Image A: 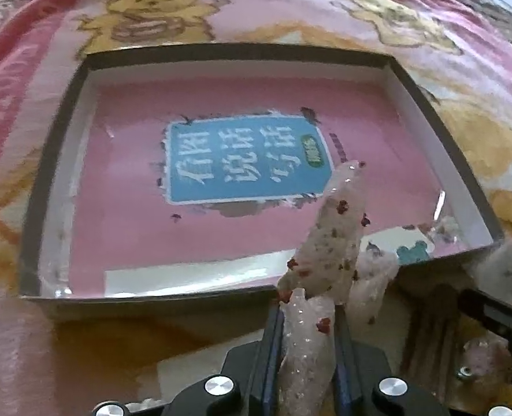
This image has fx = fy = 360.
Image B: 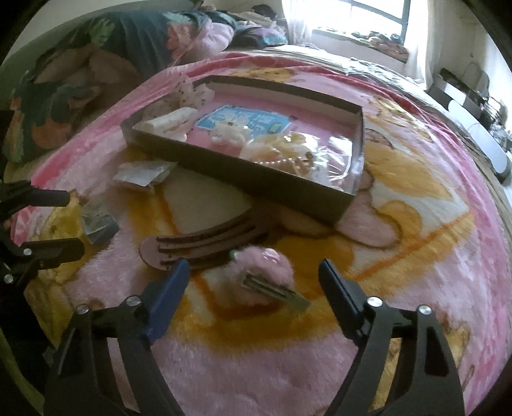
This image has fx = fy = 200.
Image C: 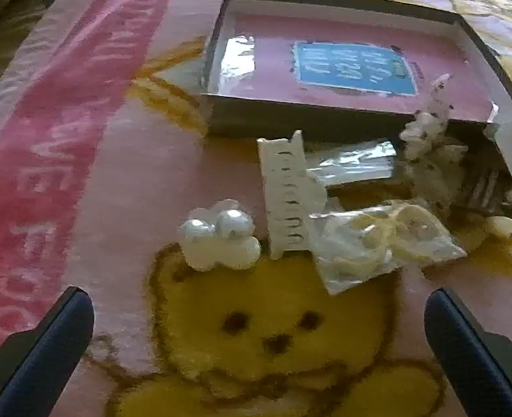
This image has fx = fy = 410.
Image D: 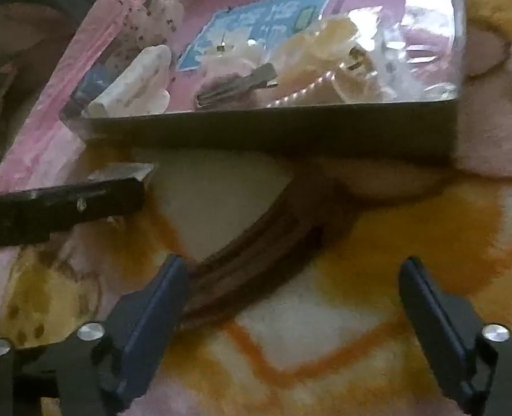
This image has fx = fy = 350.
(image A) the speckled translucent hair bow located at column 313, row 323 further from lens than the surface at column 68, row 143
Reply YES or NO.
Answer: NO.
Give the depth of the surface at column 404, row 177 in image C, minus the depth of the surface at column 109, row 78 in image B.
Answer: -9.4 cm.
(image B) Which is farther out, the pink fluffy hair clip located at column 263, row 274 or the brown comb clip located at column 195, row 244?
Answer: The brown comb clip.
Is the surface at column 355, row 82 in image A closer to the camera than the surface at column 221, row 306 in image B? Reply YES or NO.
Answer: NO.
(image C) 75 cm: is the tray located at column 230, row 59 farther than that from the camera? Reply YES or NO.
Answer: NO.
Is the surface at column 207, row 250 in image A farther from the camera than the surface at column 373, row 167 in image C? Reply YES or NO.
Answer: NO.
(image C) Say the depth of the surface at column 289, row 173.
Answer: 24.0 cm.
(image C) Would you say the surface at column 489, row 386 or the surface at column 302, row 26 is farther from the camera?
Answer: The surface at column 302, row 26.
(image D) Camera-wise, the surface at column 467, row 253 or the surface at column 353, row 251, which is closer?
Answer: The surface at column 467, row 253.
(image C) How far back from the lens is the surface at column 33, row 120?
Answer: 33.0 cm.
